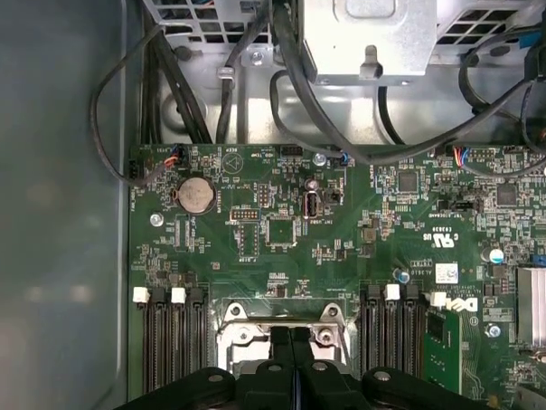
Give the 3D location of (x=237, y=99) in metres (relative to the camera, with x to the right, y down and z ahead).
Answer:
(-0.022, -0.066, 0.224)

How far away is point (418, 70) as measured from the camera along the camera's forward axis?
128 millimetres

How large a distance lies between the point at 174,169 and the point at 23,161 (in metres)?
0.090

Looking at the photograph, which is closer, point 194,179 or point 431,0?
point 431,0

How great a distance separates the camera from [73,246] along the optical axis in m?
0.156

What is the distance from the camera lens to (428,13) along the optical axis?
0.128 metres

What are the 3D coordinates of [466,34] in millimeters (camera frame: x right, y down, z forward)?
(111, -97, 204)

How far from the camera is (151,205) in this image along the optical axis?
20.8 centimetres

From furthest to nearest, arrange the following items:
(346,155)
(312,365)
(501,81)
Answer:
(501,81)
(346,155)
(312,365)

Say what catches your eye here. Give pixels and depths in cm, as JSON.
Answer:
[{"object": "motherboard", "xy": [281, 218], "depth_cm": 20.8}]

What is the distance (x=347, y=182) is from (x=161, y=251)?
11.5 cm

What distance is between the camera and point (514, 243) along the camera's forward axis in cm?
20.8

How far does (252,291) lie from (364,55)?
13.7 cm

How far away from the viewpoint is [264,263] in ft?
0.680

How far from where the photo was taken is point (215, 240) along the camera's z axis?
0.207 meters

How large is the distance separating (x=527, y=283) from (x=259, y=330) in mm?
151

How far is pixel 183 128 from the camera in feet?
0.731
